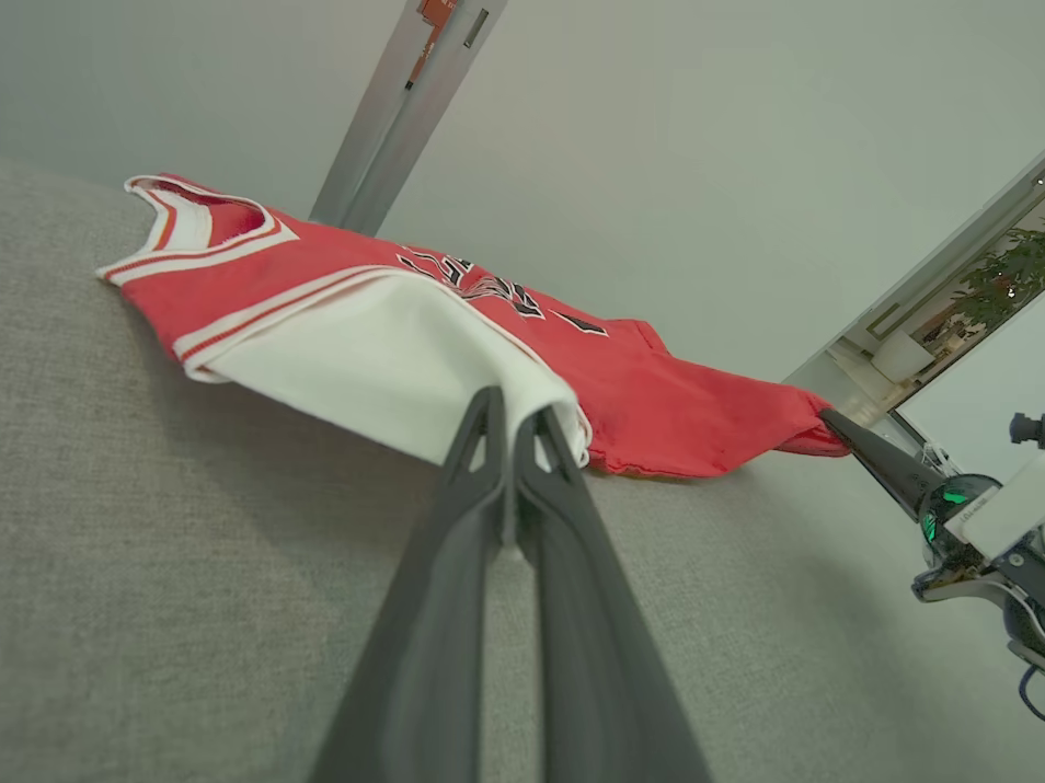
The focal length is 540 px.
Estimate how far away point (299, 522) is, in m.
0.16
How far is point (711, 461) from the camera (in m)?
0.33
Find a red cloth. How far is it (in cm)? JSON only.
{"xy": [689, 418], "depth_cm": 33.4}
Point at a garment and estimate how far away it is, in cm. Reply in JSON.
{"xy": [363, 325], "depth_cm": 14.3}
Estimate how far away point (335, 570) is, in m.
0.15
